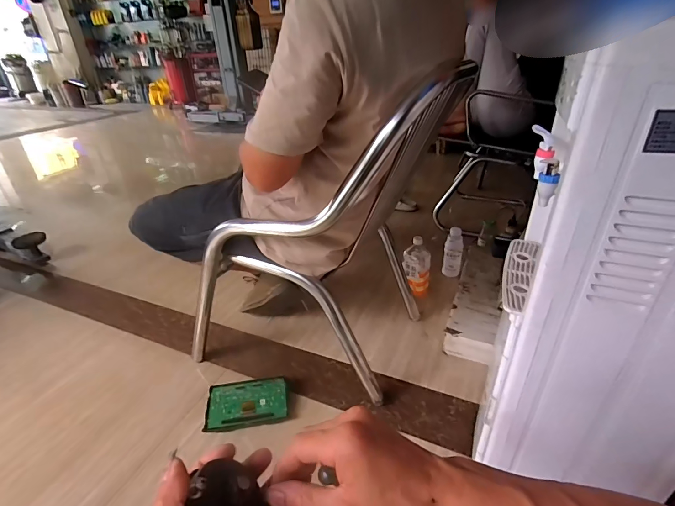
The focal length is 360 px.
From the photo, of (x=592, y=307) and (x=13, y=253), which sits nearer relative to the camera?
(x=592, y=307)

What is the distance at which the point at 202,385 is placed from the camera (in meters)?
1.02

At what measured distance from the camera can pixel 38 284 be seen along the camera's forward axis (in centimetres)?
155.7

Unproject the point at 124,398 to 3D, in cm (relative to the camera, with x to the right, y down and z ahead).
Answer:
(-58.5, 40.1, 99.7)

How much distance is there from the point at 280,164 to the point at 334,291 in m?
0.74

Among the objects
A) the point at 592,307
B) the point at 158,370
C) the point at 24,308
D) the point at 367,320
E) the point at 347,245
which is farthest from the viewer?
the point at 24,308

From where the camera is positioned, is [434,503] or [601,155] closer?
[434,503]

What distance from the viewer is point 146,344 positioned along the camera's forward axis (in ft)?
3.82

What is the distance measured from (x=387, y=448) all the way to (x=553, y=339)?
33.5cm

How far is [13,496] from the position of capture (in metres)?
0.81

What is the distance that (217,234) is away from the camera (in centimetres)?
79.1

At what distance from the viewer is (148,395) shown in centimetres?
99.8

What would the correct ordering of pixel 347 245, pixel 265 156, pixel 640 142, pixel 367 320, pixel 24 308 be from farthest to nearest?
pixel 24 308 > pixel 367 320 > pixel 347 245 > pixel 265 156 > pixel 640 142

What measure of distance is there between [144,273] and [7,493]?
3.731 feet

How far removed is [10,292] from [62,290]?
193 mm

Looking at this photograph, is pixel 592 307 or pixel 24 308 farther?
pixel 24 308

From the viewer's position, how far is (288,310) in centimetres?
131.9

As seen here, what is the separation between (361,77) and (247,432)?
0.81m

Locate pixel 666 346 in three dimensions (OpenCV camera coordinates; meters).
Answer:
(0.379, 0.107, 0.418)

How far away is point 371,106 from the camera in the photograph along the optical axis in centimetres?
55.3

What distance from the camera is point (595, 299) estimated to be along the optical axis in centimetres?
43.6

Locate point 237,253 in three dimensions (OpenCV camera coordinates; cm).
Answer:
(-23.6, 0.2, 85.7)

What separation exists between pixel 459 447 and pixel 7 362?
1422mm
